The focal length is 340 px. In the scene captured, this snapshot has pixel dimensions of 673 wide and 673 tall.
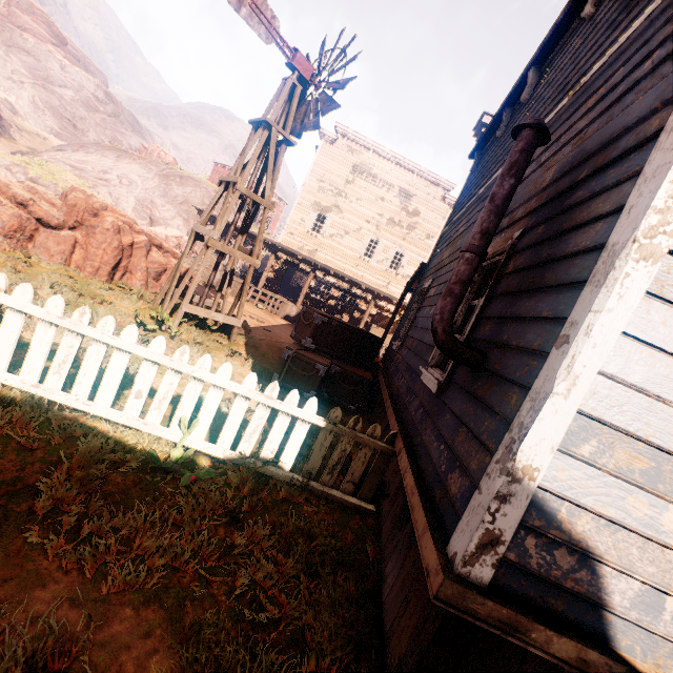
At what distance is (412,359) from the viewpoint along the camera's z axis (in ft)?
17.8

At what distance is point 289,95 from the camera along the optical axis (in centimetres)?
838

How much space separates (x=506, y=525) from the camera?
1.70 metres

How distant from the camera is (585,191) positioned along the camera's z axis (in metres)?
2.26

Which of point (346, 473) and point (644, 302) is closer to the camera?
point (644, 302)

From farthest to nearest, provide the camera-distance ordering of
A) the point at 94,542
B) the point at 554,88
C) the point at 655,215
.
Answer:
1. the point at 554,88
2. the point at 94,542
3. the point at 655,215

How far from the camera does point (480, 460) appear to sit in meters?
2.04

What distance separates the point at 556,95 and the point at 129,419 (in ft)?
20.0

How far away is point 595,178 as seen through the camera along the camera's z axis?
87.5 inches

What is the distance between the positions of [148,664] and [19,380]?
2.88 meters

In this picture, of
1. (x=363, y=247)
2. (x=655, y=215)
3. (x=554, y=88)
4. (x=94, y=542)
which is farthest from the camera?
(x=363, y=247)

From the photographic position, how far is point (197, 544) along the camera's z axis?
8.43ft

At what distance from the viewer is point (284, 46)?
25.9 ft

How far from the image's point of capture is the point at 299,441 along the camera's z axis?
3.76m

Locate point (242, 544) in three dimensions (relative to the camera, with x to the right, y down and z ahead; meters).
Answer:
(-0.76, 1.67, 2.71)

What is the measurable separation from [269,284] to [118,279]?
14116 millimetres

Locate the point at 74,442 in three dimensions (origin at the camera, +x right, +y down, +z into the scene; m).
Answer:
(-2.42, 0.98, 3.11)

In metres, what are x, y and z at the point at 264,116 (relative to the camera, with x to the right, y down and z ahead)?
(-1.79, -5.49, 8.38)

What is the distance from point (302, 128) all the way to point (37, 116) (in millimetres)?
64553

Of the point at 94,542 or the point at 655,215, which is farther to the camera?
the point at 94,542

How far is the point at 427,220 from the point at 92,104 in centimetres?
6527

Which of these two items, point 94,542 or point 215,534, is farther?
point 215,534

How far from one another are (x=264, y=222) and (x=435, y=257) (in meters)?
4.44
